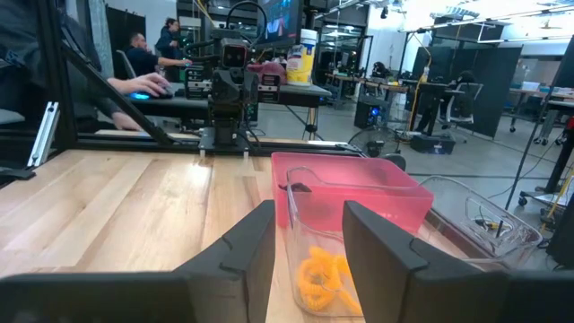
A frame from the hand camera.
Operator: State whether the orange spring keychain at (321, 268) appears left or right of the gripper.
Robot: right
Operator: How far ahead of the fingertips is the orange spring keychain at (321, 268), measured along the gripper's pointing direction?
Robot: 17.2 centimetres
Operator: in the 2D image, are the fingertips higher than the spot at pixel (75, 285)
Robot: yes
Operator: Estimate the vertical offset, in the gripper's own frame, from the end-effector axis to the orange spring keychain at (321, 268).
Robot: 17.3 centimetres down
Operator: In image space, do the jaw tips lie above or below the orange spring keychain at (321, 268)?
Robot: above
